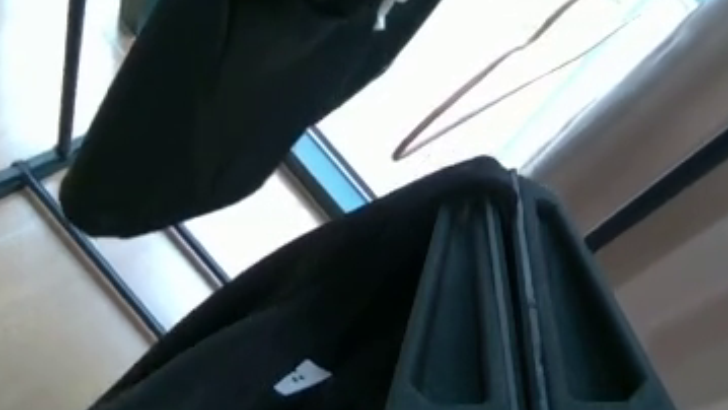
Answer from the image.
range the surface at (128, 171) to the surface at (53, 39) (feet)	3
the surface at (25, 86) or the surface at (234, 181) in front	surface at (234, 181)
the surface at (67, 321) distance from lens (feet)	4
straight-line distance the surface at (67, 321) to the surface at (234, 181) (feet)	2
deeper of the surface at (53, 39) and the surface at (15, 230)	surface at (53, 39)
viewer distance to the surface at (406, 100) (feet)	4
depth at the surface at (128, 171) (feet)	2
